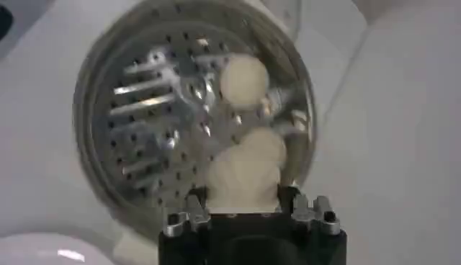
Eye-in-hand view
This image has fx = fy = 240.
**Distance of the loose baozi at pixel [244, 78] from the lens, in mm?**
315 mm

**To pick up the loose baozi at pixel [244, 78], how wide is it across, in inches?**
2.7 in

